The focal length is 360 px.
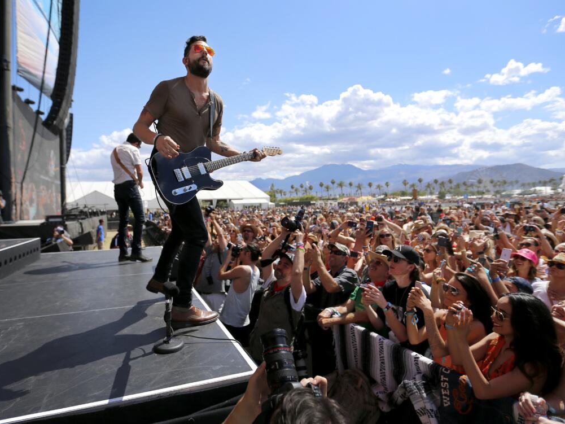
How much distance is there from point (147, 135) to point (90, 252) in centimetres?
448

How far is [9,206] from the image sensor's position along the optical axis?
545 inches

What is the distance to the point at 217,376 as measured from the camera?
1727 mm

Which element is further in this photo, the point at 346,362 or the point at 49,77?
the point at 49,77

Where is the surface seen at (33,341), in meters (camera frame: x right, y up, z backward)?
(-1.51, -0.78, -2.07)

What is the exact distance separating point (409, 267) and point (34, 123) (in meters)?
20.9

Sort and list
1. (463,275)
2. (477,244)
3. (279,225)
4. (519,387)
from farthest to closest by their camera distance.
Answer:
1. (279,225)
2. (477,244)
3. (463,275)
4. (519,387)

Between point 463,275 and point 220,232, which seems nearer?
point 463,275

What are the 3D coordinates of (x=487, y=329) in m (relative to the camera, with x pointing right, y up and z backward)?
(1.61, -0.93, -2.91)

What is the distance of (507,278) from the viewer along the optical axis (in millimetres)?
3946

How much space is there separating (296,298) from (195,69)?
2225mm

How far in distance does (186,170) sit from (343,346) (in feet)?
7.03

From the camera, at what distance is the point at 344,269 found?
4.19 meters

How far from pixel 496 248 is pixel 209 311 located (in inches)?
245

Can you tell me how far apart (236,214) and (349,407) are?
688 inches

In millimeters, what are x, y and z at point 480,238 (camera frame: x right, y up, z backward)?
(3030, -409, -5664)

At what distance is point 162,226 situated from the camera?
14.4m

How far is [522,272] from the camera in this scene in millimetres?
4312

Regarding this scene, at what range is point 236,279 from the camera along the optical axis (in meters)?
4.22

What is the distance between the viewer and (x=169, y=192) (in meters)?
2.29

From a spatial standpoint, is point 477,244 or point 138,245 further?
point 477,244

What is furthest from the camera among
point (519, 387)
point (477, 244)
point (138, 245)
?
point (477, 244)

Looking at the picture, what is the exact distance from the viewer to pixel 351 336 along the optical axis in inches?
124
